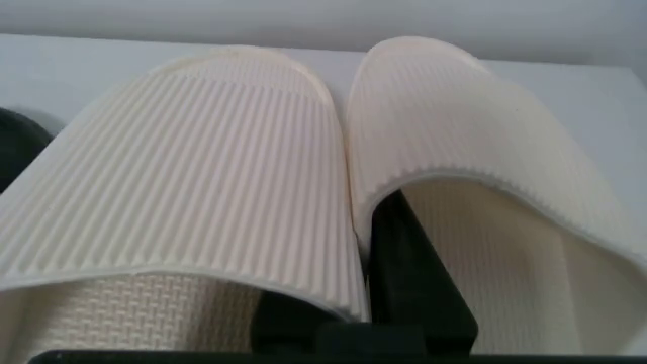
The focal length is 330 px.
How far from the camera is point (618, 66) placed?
24.7 cm
